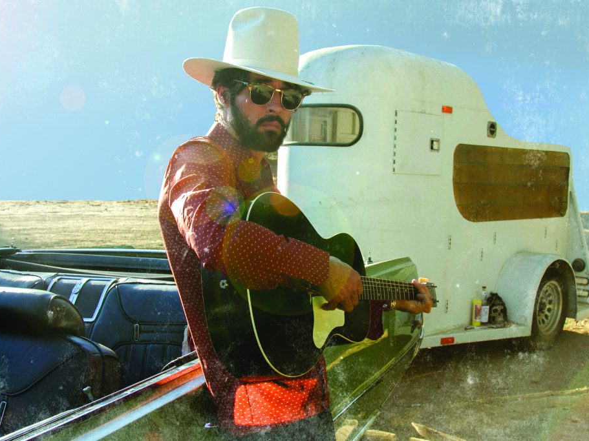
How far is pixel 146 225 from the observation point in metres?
18.2

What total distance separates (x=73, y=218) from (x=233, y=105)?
62.8ft

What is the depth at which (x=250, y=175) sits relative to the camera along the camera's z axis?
202 cm

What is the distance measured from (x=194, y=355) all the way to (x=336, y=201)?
8.91 ft

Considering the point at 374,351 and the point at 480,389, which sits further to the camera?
the point at 480,389

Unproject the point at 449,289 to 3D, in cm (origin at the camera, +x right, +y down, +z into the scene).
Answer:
(135, 61, 522)

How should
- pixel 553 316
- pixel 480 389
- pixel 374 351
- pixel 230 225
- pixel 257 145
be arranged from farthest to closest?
1. pixel 553 316
2. pixel 480 389
3. pixel 374 351
4. pixel 257 145
5. pixel 230 225

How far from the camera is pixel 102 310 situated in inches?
129

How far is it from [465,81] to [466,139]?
0.53 m

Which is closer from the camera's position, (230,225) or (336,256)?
(230,225)

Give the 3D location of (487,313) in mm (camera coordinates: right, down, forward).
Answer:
(1760, 847, 5418)

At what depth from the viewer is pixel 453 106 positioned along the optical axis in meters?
5.11

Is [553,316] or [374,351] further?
[553,316]

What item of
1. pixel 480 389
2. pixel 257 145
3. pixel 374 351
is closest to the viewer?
pixel 257 145

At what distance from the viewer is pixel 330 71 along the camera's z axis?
484cm

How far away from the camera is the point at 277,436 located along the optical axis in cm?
194

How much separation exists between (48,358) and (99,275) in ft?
6.10

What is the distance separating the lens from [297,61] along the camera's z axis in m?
2.33

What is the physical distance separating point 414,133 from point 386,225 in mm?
786

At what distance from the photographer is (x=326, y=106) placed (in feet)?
15.9

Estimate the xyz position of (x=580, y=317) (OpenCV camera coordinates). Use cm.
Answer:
(299, 101, 621)

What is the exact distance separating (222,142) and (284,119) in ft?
0.92

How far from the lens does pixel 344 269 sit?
1.76 metres
